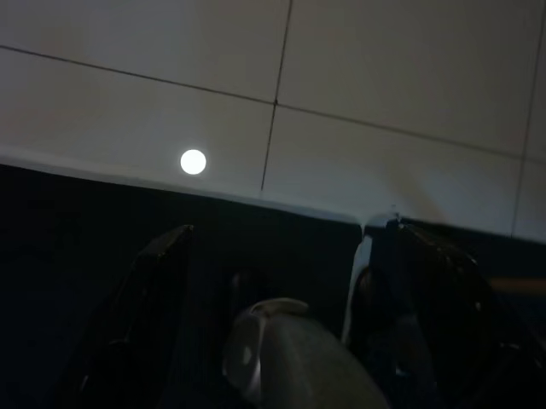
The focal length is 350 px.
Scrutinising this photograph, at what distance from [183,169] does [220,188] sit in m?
0.08

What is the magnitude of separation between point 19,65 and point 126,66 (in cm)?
18.1

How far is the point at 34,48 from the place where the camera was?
2.029 ft

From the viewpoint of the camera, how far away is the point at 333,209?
705 mm

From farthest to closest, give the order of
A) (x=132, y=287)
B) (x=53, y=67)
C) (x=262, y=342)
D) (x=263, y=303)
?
(x=53, y=67)
(x=263, y=303)
(x=262, y=342)
(x=132, y=287)

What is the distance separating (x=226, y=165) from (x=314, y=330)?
44.3cm

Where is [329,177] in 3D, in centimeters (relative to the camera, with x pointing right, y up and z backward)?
(10.8, 5.1, -70.4)

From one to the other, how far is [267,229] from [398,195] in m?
0.29

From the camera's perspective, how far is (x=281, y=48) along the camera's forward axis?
690mm

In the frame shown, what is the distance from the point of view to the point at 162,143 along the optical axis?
650 mm

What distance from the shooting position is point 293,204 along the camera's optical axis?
690mm

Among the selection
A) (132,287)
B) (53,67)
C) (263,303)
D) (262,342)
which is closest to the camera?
(132,287)

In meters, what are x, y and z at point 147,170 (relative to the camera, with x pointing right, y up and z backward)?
(-0.239, 0.060, -0.644)

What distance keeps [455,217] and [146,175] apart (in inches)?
25.59

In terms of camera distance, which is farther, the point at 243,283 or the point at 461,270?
the point at 243,283

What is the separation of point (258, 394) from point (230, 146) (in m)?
0.47

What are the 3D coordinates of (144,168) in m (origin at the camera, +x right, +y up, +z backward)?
(-0.244, 0.064, -0.644)

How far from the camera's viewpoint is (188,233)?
4.48 inches

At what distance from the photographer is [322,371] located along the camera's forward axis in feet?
0.70

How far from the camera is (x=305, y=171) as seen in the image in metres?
0.70

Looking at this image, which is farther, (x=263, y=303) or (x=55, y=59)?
(x=55, y=59)

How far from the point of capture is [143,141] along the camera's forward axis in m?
0.65

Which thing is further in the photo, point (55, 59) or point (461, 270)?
point (55, 59)
